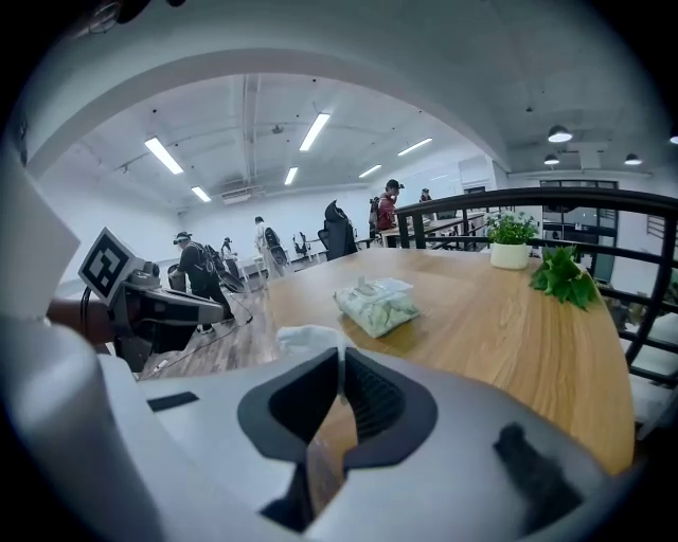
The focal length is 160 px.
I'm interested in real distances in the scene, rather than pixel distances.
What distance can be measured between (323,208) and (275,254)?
119.05 inches

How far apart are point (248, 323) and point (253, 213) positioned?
4089mm

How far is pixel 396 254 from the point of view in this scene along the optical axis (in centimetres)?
84.9

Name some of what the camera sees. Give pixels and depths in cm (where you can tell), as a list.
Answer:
- wipe (306, 338)
- pack (379, 301): 28.0 cm

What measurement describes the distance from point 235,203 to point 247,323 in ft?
14.27

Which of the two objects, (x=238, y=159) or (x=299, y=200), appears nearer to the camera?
(x=238, y=159)

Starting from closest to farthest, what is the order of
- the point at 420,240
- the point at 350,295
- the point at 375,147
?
the point at 350,295, the point at 420,240, the point at 375,147

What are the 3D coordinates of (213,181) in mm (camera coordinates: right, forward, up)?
(-3881, 3673, 2695)

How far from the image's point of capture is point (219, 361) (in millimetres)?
1365

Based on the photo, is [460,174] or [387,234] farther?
[460,174]

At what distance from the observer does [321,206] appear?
5.45 m

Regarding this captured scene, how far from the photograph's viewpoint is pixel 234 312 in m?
2.60

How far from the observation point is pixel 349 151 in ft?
14.74

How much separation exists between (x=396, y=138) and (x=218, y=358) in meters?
6.40

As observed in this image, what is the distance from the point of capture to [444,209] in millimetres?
791

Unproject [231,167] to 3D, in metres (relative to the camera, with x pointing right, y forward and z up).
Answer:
(-3.085, 3.470, 2.876)

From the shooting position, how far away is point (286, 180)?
174.07 inches

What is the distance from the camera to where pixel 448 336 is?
0.766ft
